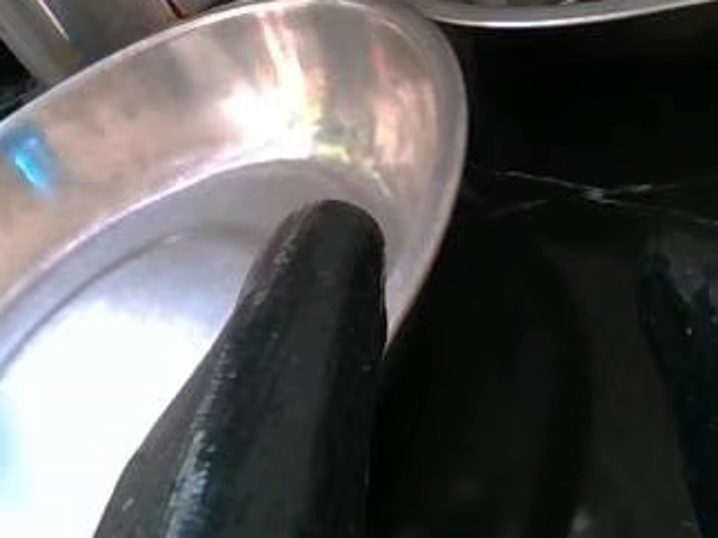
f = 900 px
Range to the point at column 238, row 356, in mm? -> 70
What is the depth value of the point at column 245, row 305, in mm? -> 79
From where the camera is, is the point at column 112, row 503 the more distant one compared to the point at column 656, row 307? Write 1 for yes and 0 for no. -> 0
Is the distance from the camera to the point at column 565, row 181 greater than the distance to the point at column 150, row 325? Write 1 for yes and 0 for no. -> 0
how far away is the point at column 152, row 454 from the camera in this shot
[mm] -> 66
